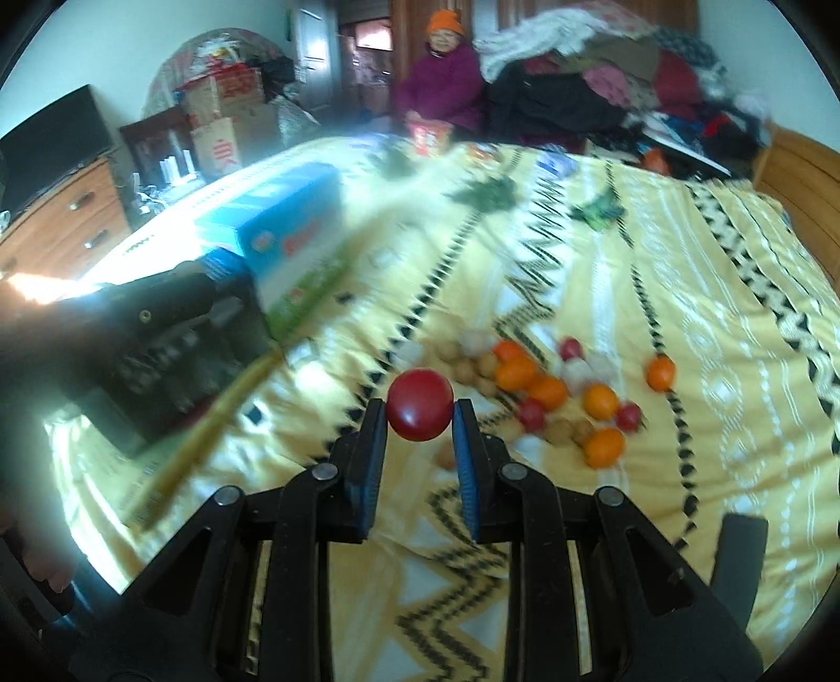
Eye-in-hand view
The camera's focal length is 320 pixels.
Input: What does the red fruit measure across (millimetres)? No need to be exact.
Output: 24 mm
Input: Work out how far the yellow patterned bedspread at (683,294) is from the camera's viewpoint. (Unit: millimetres) No need to be exact.
Output: 388 mm
Input: What's the range from the camera to the red fruit (millimetres)? No need to be exact.
Output: 112 mm
